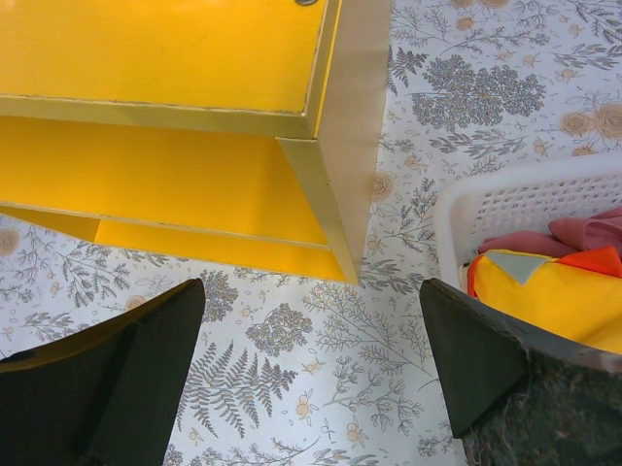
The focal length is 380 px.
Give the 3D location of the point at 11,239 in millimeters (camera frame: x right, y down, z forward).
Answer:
(-411, 3, 510)

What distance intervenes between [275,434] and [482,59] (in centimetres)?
50.5

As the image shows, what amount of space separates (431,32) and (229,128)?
487 millimetres

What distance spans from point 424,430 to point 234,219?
293mm

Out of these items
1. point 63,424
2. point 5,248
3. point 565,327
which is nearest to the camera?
point 63,424

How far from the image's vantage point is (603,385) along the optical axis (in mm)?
54

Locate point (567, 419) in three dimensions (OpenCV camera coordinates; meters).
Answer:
(0.042, 0.030, 0.062)

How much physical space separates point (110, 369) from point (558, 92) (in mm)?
534

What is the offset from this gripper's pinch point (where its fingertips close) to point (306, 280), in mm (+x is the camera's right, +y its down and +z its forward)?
(-8, 30, 288)

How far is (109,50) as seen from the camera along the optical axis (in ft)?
0.358

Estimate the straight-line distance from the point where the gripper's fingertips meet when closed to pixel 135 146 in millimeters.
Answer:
211

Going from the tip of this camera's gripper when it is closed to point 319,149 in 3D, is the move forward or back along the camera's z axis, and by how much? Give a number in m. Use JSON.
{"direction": "back", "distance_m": 0.038}

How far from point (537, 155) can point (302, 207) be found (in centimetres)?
32.8

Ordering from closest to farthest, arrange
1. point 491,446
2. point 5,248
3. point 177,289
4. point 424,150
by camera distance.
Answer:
point 491,446 < point 177,289 < point 424,150 < point 5,248

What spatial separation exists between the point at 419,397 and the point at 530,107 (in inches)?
14.07

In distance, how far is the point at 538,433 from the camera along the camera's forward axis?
0.070 meters

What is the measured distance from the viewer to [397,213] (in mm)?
441

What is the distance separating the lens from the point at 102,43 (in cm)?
11.0

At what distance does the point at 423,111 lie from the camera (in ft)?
1.530

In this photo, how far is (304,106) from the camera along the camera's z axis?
0.095 meters

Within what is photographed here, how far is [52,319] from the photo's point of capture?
1.548 feet

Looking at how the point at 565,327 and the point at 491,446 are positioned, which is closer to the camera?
the point at 491,446

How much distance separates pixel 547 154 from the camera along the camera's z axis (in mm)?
431

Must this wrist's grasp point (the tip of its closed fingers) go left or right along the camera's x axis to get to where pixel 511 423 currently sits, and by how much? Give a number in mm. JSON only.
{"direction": "right", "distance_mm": 43}

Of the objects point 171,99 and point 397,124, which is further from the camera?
point 397,124

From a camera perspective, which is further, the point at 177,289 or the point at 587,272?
the point at 587,272

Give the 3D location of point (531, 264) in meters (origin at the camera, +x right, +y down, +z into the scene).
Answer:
(0.174, 0.022, 0.304)
